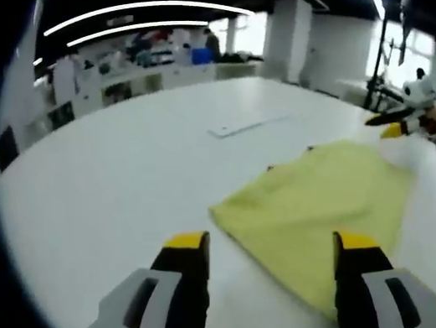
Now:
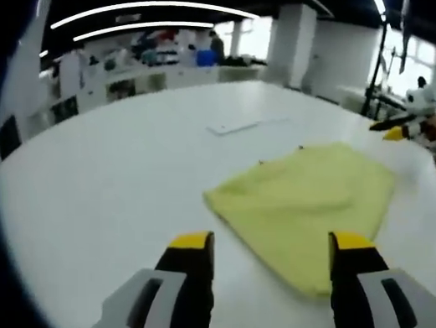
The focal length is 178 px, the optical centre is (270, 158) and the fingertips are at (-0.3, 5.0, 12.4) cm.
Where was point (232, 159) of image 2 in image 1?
[237, 165]
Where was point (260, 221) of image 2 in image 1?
[274, 238]
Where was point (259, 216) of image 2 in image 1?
[272, 232]
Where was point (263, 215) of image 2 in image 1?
[275, 230]
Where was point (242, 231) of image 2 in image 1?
[255, 250]
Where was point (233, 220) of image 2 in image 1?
[243, 238]
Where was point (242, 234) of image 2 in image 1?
[255, 254]
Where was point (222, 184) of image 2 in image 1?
[229, 197]
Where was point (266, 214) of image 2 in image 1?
[279, 229]
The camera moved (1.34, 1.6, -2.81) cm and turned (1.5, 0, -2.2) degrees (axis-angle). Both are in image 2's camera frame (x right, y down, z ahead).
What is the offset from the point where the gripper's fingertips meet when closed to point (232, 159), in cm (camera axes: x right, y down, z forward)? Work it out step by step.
Same point in image 1: (237, 165)
Lens distortion: small
Corrected for the turn = (237, 165) rotated by (-1.5, 0, 2.2) degrees = (237, 168)
Shift in y = 168 - 159 = 9 px, too small to triangulate
Estimated depth: about 32.5 cm
Right of the camera = (x - centre x) * depth / focal length = (232 - 270) * 32.5 / 178 = -6.9 cm
Down from the camera = (y - centre y) * depth / focal length = (159 - 158) * 32.5 / 178 = 0.2 cm
Offset = (right, down, depth) - fingertips = (-6.9, 0.2, 32.5) - (-0.3, 5.0, 12.4) = (-6.6, -4.8, 20.1) cm
Between the fingers? no
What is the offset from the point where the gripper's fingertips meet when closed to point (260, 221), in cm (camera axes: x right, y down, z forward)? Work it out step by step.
Same point in image 1: (274, 238)
Lens distortion: too large to triangulate
Estimated depth: about 20.8 cm
Right of the camera: about -1.2 cm
Down from the camera: about 7.7 cm
Offset = (right, down, depth) - fingertips = (-1.2, 7.7, 20.8) - (-0.3, 5.0, 12.4) = (-0.9, 2.7, 8.4) cm
Between the fingers? no
